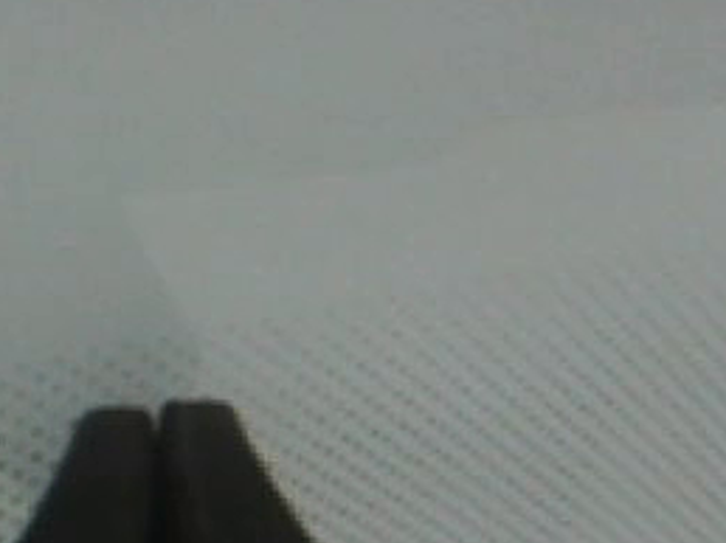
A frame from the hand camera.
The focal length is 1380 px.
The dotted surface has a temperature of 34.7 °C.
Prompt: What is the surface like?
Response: It is a pale grey surface, partly covered in small dark dots.

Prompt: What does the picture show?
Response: A blurry close-up of a pale grey surface with rows of small dark dots, with dark gripper fingers at the lower left.

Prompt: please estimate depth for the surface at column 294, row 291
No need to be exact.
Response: 125 mm

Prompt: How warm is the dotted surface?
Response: The dotted surface is at 34.7 °C.

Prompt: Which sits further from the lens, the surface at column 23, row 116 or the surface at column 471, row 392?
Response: the surface at column 471, row 392

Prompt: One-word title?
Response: Dots

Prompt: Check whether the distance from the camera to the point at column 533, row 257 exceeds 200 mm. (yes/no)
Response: no

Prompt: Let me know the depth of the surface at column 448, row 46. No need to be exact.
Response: 116 mm

